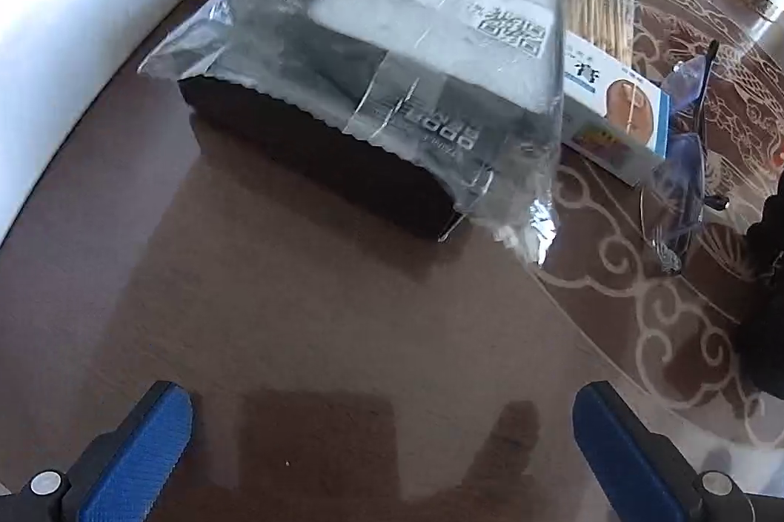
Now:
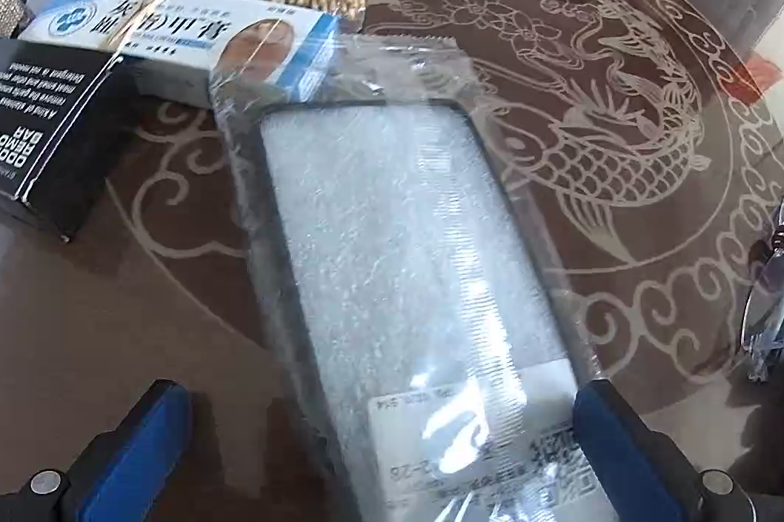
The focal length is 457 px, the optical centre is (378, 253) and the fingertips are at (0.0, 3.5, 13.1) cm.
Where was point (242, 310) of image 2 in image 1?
[614, 344]
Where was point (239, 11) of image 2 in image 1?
[599, 60]
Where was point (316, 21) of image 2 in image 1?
[659, 97]
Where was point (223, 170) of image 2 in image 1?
[586, 210]
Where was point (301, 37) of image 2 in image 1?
[655, 110]
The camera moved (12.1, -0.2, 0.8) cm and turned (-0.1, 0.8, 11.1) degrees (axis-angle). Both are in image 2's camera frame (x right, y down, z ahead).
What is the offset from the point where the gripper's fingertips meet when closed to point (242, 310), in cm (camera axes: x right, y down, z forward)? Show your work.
Match in image 1: (614, 344)
Lens distortion: too large to triangulate
Depth: about 12.8 cm
Right of the camera: about -4.0 cm
Down from the camera: about 1.7 cm
From the fingertips = (right, down, depth) - fingertips = (-4.0, 1.7, 12.8) - (0.0, 3.5, 13.1) = (-4.0, -1.8, -0.3) cm
Between the fingers? maybe
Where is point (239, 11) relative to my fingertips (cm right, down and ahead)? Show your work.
Match in image 1: (599, 60)
Lens distortion: too large to triangulate
Depth: about 14.6 cm
Right of the camera: about -5.1 cm
Down from the camera: about -8.9 cm
From the fingertips = (right, down, depth) - fingertips = (-5.1, -8.9, 14.6) - (0.0, 3.5, 13.1) = (-5.1, -12.4, 1.5) cm
Between the fingers? no
